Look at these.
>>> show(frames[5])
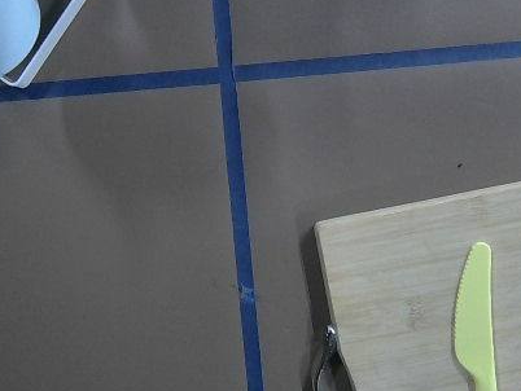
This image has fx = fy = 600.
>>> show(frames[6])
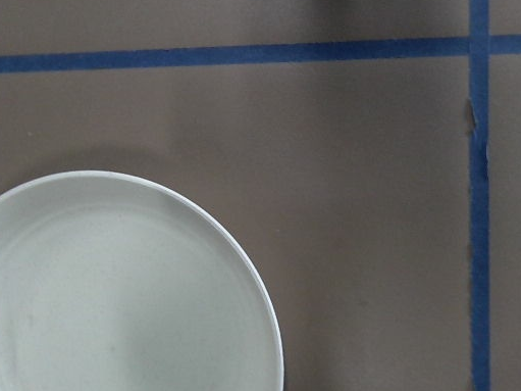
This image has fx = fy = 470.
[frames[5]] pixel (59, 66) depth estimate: 36.4 cm
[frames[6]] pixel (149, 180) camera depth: 27.3 cm
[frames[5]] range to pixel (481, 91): 36.2 cm
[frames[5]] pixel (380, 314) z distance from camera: 35.6 cm
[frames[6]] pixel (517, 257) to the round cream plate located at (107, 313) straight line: 22.9 cm
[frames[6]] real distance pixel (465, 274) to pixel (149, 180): 18.3 cm
